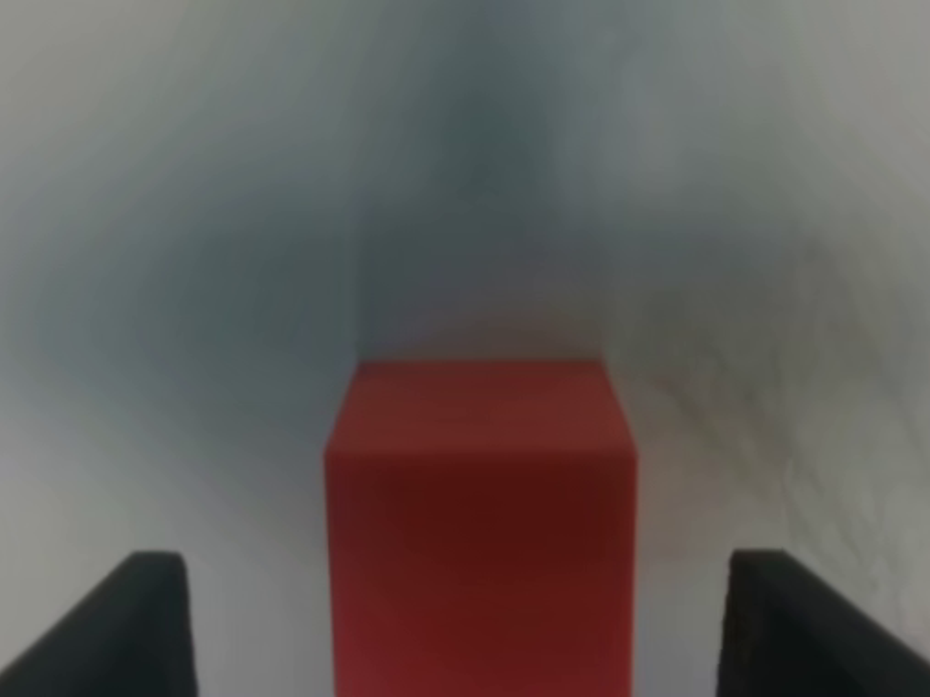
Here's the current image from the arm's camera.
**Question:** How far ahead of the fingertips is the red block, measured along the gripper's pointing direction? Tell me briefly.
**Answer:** Roughly 2.5 centimeters ahead of the tips.

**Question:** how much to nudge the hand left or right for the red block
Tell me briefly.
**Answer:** Something like 0.3 centimeters right.

